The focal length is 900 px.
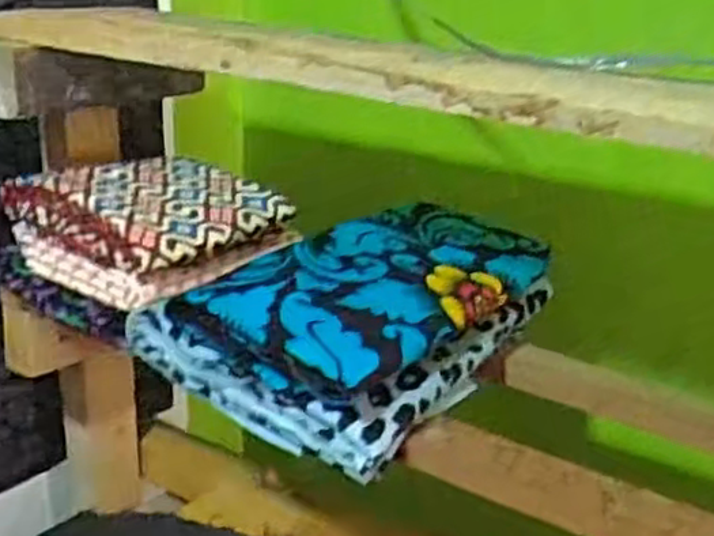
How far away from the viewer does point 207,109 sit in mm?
1042

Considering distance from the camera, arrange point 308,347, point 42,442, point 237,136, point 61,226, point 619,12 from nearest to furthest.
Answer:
point 308,347 < point 61,226 < point 619,12 < point 42,442 < point 237,136

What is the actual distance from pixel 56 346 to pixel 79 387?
0.089 m

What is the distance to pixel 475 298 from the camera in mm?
625

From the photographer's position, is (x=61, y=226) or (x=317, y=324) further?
(x=61, y=226)

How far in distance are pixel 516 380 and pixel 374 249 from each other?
0.149 metres

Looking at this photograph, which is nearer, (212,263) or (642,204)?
(212,263)

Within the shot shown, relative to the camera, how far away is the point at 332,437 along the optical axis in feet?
1.764

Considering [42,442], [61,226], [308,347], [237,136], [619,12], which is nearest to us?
[308,347]

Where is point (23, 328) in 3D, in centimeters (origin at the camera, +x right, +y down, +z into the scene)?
(-27.1, 4.9, 74.1)

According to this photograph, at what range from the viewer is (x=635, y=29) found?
31.57 inches

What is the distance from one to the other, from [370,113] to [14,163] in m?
0.366

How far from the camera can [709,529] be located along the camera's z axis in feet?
1.565

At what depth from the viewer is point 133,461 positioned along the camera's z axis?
89.2cm

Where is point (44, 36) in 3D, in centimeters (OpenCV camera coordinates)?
(-23.1, -17.1, 67.1)

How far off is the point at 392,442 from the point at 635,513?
0.467 ft

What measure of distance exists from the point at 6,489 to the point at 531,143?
0.613 metres

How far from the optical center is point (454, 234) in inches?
27.72

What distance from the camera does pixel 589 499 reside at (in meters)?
0.504

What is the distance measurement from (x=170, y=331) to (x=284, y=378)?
0.095 meters

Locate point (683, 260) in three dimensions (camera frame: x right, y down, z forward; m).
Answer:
(0.346, -0.008, 0.949)

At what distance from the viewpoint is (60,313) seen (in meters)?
0.684

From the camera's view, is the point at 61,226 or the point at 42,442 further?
the point at 42,442
